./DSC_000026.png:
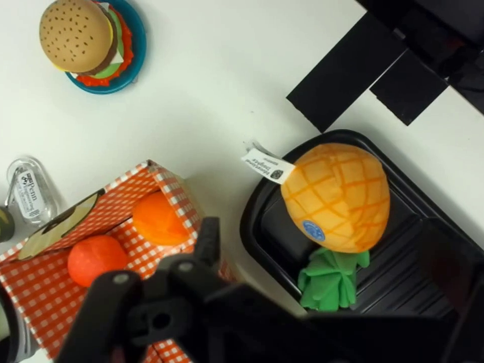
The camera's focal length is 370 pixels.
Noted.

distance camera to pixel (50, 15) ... 32.5 centimetres
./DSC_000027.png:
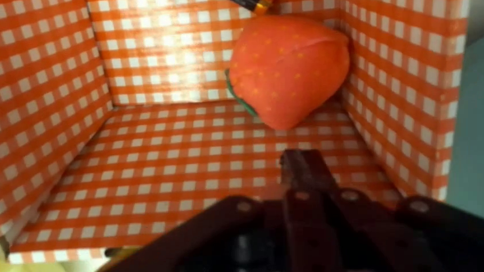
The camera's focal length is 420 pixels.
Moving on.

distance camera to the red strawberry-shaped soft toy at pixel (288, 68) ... 19.2 centimetres
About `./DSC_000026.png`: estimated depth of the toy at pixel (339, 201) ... 26.8 centimetres
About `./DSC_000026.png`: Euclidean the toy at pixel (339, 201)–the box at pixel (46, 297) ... 28.2 centimetres
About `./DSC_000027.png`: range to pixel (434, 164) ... 14.8 centimetres
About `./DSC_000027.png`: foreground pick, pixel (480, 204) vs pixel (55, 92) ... pixel (55, 92)
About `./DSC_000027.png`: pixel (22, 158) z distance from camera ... 18.4 centimetres
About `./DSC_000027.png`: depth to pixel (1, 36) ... 17.2 centimetres
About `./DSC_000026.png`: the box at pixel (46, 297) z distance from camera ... 34.9 centimetres
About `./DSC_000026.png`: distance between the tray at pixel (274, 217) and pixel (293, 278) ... 6.1 centimetres
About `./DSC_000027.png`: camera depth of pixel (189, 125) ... 23.3 centimetres
